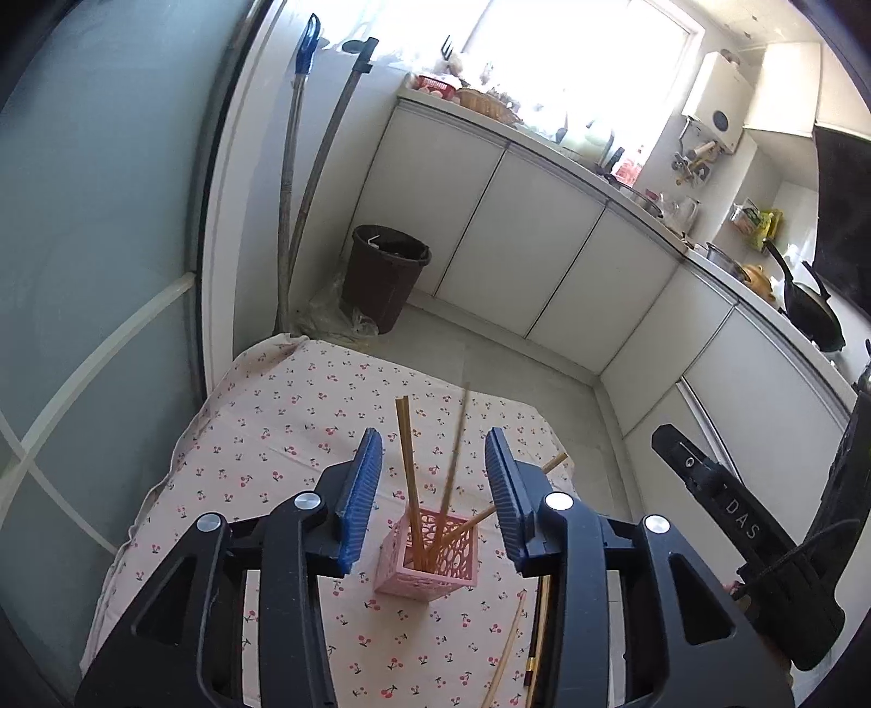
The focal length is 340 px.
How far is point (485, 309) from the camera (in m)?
1.288
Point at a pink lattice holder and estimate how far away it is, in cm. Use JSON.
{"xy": [458, 559], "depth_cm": 29.5}
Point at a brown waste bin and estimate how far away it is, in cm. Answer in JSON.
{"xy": [388, 259], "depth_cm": 91.5}
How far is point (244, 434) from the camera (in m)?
0.379
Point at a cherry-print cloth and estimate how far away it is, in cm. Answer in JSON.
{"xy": [292, 412], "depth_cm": 44.1}
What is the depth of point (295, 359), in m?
0.521
